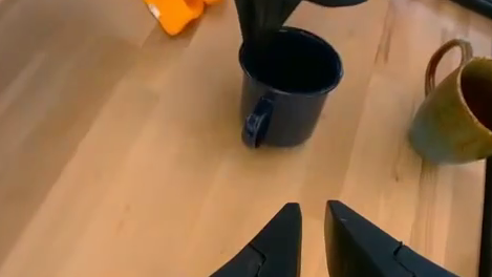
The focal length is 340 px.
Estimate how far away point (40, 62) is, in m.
0.370
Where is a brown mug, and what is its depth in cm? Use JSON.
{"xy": [470, 129], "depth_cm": 33.7}
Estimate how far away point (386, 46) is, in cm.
49.5
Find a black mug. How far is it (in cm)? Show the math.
Pixel: (293, 67)
Endpoints: (290, 27), (292, 145)
Apparent size = sqrt((292 - 290)^2 + (145 - 27)^2) = 118 px
Actual size ≈ 11.9 cm
Depth = focal length * actual size / apparent size = 340 * 11.9 / 118 = 34.3 cm
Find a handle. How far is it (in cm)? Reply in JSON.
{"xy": [255, 126], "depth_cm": 32.9}
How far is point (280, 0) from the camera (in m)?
0.292
